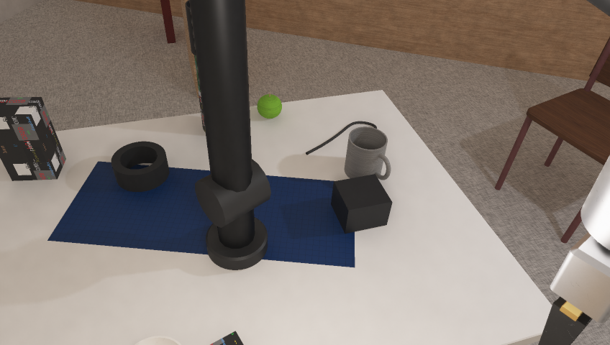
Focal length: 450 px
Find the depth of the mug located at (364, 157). around 95.8 centimeters
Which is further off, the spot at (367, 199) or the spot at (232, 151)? the spot at (367, 199)
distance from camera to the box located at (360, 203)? around 86.2 centimeters
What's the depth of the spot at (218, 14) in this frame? around 52.3 centimeters
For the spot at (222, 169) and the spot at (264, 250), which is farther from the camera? the spot at (264, 250)
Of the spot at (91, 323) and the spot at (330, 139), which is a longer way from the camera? the spot at (330, 139)
